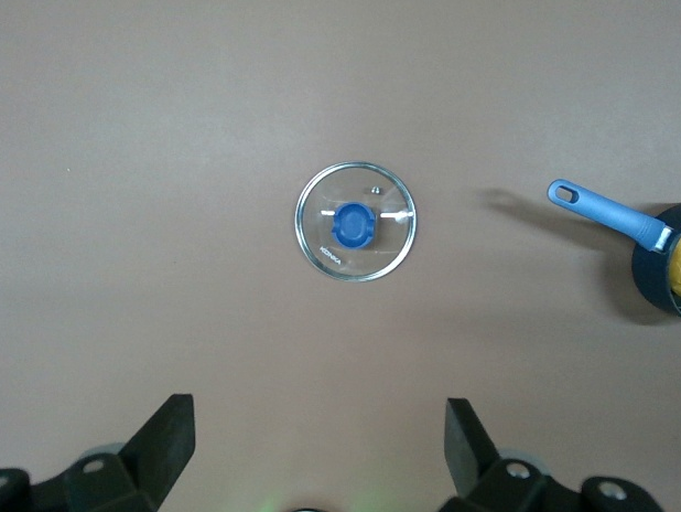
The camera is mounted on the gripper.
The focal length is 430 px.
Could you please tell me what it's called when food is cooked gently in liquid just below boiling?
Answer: Simmering
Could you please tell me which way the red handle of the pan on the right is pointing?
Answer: The pan's handle is actually blue rather than red, and it points toward the upper left.
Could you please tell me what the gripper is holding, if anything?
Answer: The gripper isn't holding anything, as its jaws are open and empty.
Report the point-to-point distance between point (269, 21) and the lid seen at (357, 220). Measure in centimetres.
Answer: ~29.9 cm
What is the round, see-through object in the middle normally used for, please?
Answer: It is normally used to cover a pot or pan while cooking.
